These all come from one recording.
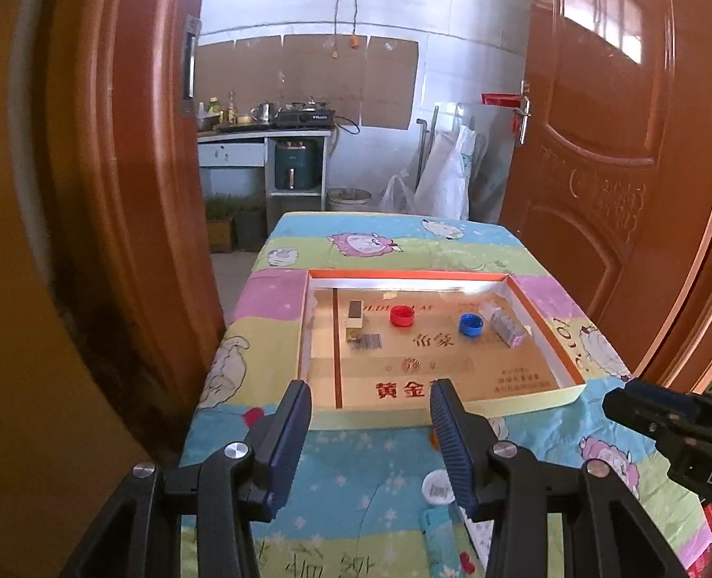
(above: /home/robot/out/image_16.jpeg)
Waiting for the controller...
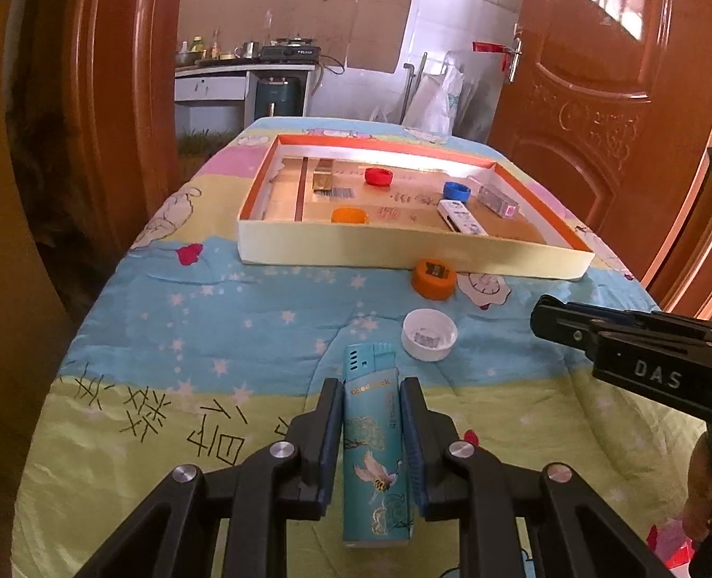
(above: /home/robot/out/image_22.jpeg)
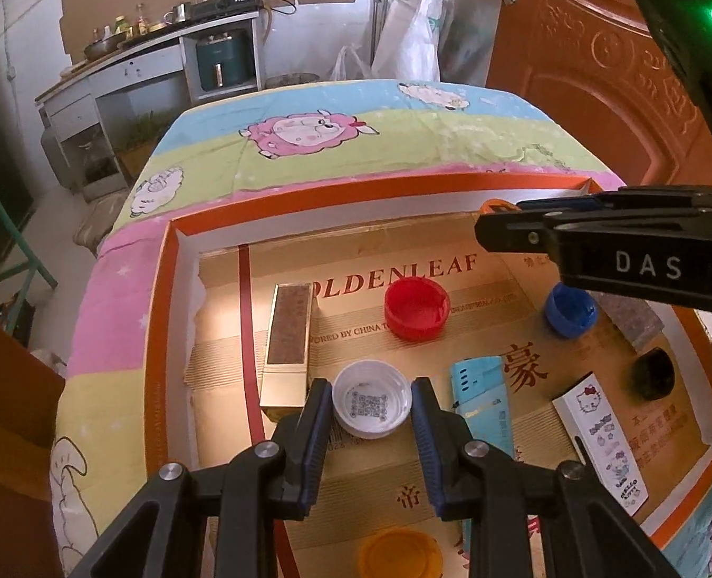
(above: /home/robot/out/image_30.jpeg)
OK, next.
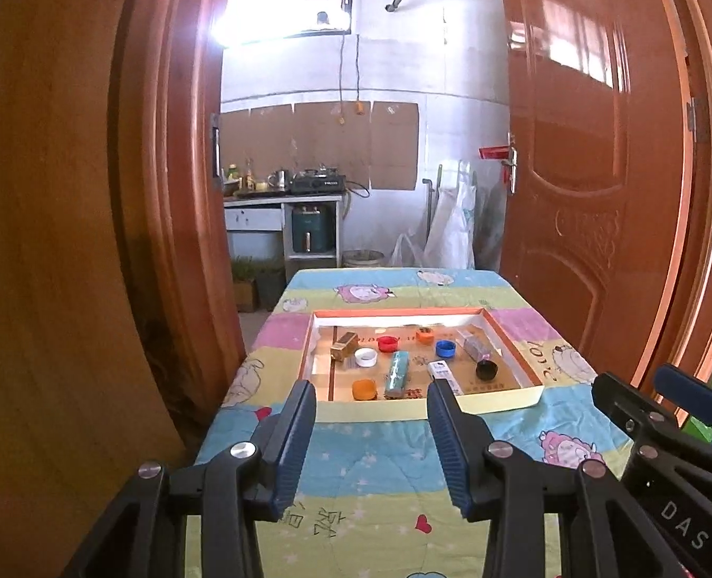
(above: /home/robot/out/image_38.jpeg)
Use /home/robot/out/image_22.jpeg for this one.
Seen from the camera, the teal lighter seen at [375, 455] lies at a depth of 99 mm.
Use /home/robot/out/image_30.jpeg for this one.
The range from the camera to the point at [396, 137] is 281 mm.
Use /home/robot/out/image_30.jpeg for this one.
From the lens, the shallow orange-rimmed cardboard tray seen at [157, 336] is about 122 mm away.
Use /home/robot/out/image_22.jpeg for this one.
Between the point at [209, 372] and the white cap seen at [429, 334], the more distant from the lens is the white cap seen at [429, 334].
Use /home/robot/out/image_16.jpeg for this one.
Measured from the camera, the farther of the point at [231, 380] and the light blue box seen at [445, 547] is the point at [231, 380].
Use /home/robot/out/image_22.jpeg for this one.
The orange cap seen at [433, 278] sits 209 mm from the camera.
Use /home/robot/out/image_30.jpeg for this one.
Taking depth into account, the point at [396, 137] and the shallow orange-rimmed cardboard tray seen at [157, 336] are 260 mm apart.
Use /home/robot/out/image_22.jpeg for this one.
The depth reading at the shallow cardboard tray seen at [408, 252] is 221 mm.
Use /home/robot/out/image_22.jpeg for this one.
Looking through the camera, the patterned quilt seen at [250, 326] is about 171 mm away.
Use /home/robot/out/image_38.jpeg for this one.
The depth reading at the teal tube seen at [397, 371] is 411 mm.
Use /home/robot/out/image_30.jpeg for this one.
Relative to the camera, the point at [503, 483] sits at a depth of 60 mm.
